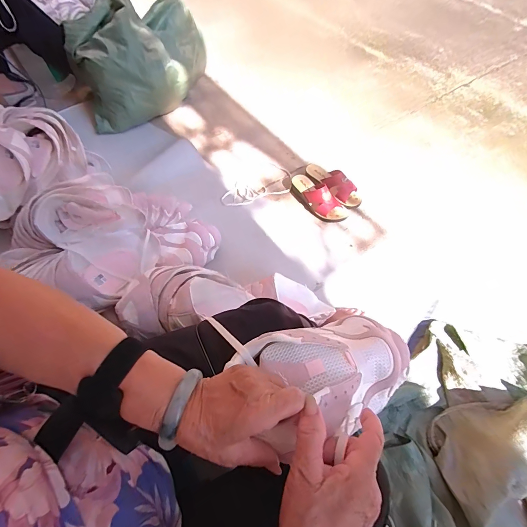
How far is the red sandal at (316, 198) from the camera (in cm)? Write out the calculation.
Endpoints: (296, 174), (339, 221)
Real span ≈ 21.2 cm
Span in the image = √((339 - 296)² + (221 - 174)²) = 64 px
Focal length ≈ 310 px
Depth = focal length × real span / span in the image = 310 × 21.2 / 64 = 102.7 cm
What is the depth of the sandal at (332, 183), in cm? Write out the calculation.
Endpoints: (308, 164), (360, 205)
Real span ≈ 22.5 cm
Span in the image = √((360 - 308)² + (205 - 164)²) = 66 px
Depth = focal length × real span / span in the image = 310 × 22.5 / 66 = 105.7 cm
